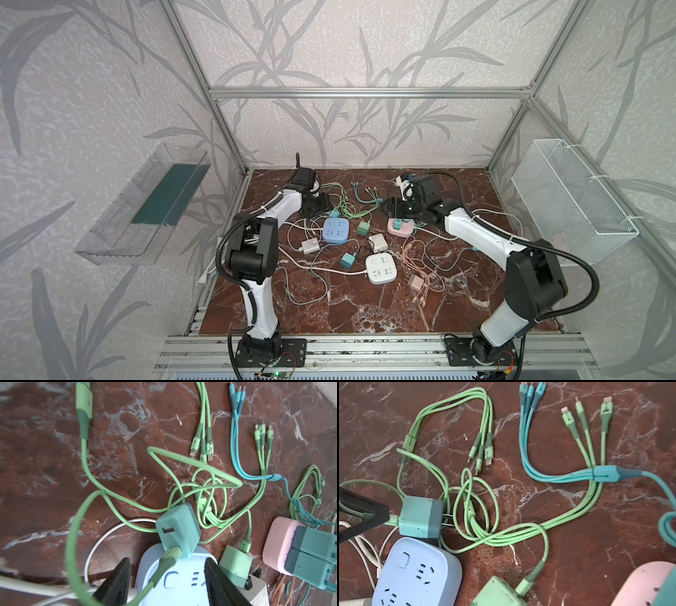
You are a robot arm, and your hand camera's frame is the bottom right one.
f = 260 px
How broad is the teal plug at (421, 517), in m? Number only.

0.047

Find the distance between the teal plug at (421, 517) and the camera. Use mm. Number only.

296

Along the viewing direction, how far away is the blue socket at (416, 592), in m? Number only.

0.283

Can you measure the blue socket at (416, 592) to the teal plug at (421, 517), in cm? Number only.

7.8

